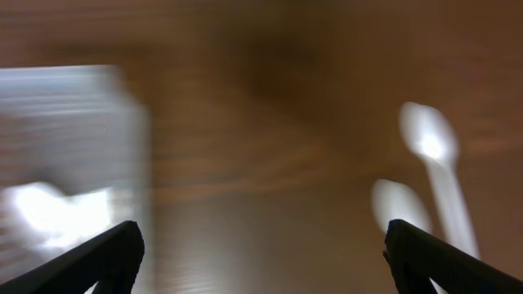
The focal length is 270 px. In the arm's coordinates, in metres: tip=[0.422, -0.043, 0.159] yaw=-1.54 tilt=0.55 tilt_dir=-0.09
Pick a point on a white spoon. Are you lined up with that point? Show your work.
White spoon: pixel (427, 133)
Spot straight below the gripper: (246, 201)
Offset right in the picture ≈ 0.193 m
Offset up in the picture ≈ 0.072 m
Picture right, in the arm's axes = (cos(yaw), sin(yaw)) = (cos(-1.54), sin(-1.54)) = (0.031, -1.000)
Picture up, in the arm's axes = (-sin(yaw), cos(yaw)) = (1.000, 0.031)
Move = offset right × picture right + offset up × picture up = 0.193 × (0.031, -1.000) + 0.072 × (1.000, 0.031) = (0.078, -0.191) m
Goal = tip + move = (0.422, -0.043) + (0.078, -0.191) = (0.500, -0.234) m
Distance to move = √(0.078² + (-0.191)²) = 0.206 m
Lined up (within 0.02 m)? 0.206 ≥ 0.02, so no
